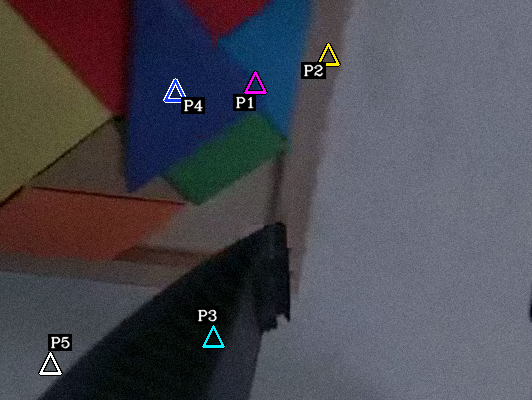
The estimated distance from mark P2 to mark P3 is 9.2cm.
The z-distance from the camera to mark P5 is 25.6cm.
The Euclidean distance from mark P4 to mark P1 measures 2.1cm.
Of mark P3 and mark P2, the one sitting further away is mark P2.
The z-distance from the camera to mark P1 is 17.4cm.
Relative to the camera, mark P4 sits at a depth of 16.9cm.
